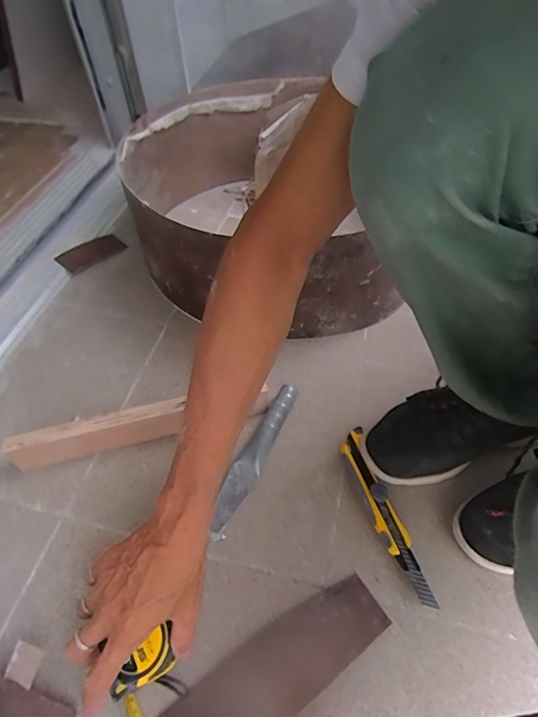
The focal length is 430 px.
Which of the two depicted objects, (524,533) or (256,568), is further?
(256,568)

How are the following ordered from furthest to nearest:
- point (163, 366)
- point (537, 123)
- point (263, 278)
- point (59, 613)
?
point (163, 366)
point (59, 613)
point (263, 278)
point (537, 123)

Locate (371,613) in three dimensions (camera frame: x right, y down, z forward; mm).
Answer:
(101, 251, 418)

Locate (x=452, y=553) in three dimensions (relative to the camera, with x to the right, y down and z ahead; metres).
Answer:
(0.197, 0.208, 0.455)

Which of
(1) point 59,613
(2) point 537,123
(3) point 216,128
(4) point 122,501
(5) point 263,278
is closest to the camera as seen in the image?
(2) point 537,123

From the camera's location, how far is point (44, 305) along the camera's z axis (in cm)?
67.7

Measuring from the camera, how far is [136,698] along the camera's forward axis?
37.9 cm

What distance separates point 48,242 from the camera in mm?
722

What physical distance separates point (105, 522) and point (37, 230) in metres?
0.51

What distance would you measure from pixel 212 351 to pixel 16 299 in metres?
0.48

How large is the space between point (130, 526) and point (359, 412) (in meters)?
0.31

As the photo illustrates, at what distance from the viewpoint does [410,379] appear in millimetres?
591

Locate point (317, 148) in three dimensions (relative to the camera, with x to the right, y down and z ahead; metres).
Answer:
(0.030, -0.131, 0.264)

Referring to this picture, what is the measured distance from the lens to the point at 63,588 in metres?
0.44

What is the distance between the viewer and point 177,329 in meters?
0.66

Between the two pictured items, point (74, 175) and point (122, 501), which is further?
point (74, 175)

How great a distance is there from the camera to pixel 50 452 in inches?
19.59

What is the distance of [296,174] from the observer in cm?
28.0

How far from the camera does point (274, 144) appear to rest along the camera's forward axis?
75.5cm

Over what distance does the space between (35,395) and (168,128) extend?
501 millimetres

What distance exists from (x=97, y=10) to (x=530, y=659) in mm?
1123

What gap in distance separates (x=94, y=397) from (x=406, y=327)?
470 mm

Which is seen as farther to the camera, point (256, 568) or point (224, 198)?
point (224, 198)
